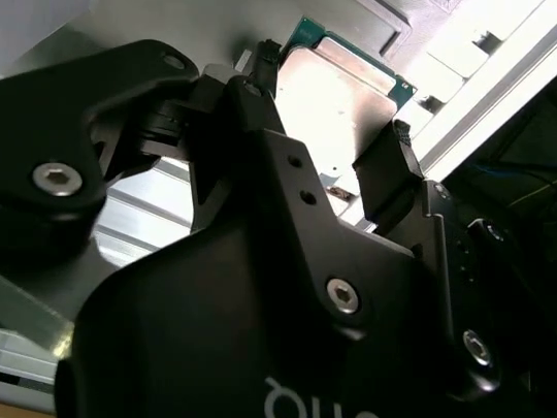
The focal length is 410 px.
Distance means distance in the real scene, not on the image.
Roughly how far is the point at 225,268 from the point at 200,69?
0.160 metres

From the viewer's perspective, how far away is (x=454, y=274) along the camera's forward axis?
90 millimetres

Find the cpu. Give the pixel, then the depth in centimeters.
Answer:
[343,103], 14.9 centimeters

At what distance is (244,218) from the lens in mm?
85

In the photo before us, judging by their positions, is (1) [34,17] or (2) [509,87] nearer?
(1) [34,17]

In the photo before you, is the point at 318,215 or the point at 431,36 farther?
the point at 431,36

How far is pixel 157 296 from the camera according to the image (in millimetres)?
64

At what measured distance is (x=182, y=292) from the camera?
0.066 meters

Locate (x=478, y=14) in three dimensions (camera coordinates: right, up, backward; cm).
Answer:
(9.5, 9.2, -18.5)

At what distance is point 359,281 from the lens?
7.4 centimetres

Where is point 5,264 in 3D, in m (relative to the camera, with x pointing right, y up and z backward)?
(-0.041, -0.008, -0.063)

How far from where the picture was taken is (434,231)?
103 mm

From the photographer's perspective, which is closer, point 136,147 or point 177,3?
point 136,147

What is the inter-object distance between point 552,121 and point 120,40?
1.212 m

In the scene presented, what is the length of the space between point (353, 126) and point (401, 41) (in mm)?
57

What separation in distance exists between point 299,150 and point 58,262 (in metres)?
0.055

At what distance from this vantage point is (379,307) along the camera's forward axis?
0.268ft

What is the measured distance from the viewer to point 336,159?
16.3cm
